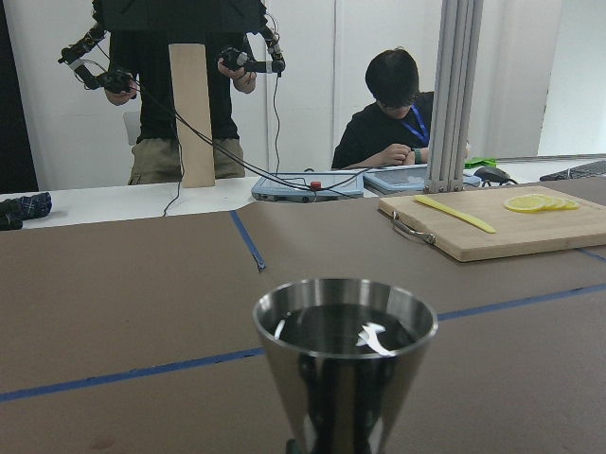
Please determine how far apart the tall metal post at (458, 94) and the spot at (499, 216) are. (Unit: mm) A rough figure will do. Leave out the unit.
244
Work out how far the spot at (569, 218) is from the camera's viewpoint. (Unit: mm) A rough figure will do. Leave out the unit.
629
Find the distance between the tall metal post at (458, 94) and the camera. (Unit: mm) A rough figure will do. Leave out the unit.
759
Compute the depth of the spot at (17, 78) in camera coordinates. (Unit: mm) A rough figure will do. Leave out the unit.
2065
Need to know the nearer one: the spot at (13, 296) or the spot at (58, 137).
spot at (13, 296)
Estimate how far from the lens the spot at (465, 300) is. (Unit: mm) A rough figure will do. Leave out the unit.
444
